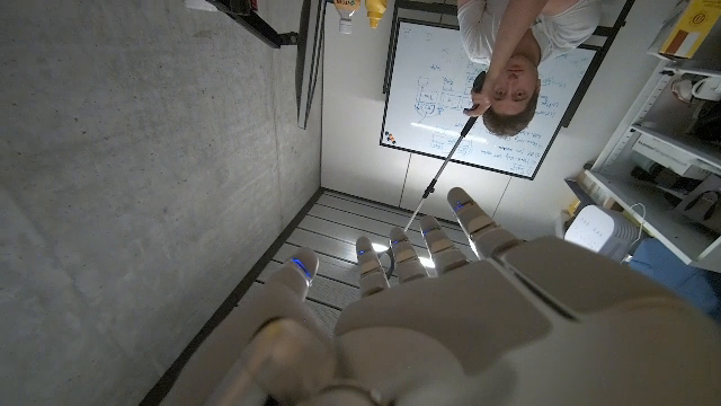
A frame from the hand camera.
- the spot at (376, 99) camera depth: 7.0 feet.
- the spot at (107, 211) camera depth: 2.8 feet.
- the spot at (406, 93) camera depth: 5.9 feet.
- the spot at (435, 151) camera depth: 6.3 feet.
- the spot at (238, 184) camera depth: 4.8 feet.
